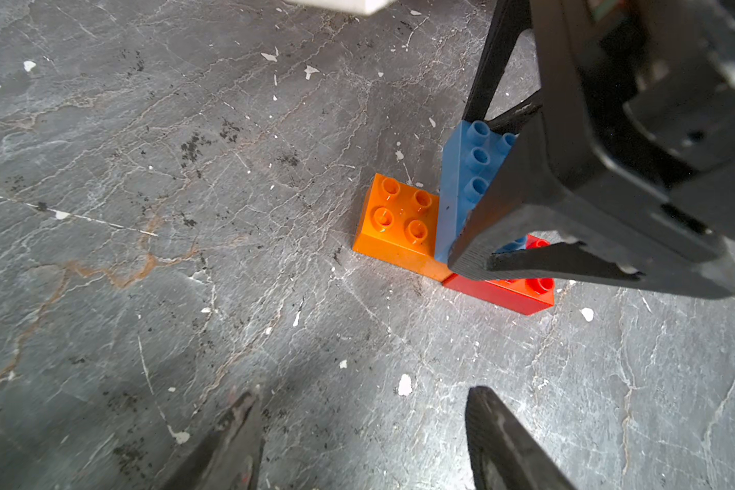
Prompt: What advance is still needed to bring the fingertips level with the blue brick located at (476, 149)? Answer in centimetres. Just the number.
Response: 9.1

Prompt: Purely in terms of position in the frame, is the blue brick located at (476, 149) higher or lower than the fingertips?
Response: higher

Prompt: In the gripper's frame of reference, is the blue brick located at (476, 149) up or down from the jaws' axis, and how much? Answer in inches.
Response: 1.7 up

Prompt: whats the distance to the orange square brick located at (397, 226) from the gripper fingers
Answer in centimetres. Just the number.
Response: 7.8

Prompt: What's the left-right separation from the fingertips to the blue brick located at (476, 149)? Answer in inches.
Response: 1.9 right

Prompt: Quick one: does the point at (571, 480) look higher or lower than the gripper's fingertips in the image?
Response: lower

